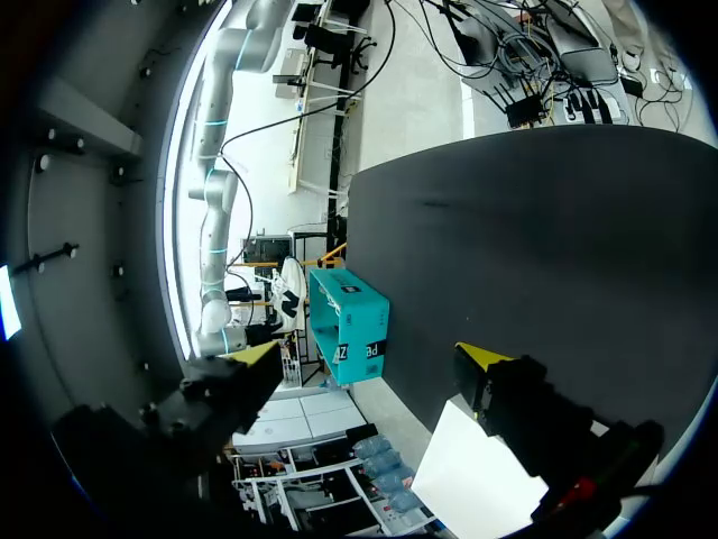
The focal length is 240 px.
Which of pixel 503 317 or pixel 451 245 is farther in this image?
pixel 451 245

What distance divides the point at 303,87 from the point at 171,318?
3703mm

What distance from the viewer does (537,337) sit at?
279 mm

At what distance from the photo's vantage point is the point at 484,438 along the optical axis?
0.201m

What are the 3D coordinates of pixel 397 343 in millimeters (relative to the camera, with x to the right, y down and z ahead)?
(89, 238, 658)

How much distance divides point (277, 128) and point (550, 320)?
3.739 m

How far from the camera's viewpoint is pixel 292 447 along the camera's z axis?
86.57 inches

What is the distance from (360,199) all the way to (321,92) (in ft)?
10.936

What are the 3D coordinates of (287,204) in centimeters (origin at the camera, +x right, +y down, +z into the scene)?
(-115.9, -82.7, 324.4)

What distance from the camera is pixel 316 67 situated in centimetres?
289.4

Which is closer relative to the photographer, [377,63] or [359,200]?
[359,200]

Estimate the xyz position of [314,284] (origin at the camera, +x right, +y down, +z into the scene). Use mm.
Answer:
(-226, 99, 994)

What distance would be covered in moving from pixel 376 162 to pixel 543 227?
235.1 cm

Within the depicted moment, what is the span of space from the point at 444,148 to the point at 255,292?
292.1 cm

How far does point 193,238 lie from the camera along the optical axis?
2684 millimetres

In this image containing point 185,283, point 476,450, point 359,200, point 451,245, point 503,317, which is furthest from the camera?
point 185,283

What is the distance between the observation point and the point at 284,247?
115.57 inches

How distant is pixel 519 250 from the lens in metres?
0.315

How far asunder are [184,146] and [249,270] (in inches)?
84.65

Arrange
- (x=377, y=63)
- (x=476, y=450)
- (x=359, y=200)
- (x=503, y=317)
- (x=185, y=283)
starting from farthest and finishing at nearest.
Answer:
(x=185, y=283) → (x=377, y=63) → (x=359, y=200) → (x=503, y=317) → (x=476, y=450)

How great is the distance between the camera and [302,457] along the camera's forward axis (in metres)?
2.173

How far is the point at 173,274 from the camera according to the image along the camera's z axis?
240.6cm

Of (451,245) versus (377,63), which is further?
(377,63)
